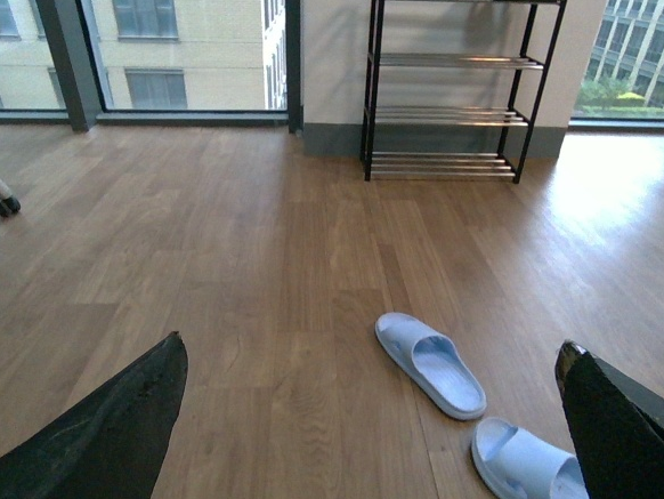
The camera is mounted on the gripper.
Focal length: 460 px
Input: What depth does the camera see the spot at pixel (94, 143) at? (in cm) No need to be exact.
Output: 165
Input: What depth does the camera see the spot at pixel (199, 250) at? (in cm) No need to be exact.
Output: 105
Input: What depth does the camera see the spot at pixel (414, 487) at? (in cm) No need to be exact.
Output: 59
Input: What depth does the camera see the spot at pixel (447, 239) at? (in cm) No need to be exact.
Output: 112
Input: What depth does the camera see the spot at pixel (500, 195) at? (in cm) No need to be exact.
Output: 133
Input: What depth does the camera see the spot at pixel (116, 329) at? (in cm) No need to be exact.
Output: 82
